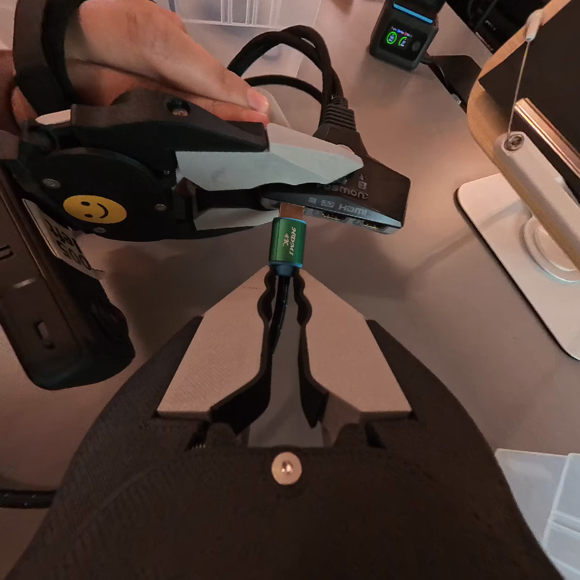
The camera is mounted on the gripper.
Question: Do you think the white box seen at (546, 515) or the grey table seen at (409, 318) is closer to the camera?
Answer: The white box.

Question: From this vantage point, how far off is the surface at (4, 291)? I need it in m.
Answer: 0.090 m.

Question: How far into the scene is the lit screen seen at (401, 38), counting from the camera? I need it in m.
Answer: 0.351 m.

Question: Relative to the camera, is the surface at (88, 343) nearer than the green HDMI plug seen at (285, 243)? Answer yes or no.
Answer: Yes.

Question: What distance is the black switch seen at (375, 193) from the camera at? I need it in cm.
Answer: 15.7 cm.

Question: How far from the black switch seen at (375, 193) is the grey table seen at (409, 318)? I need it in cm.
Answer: 12.8 cm.

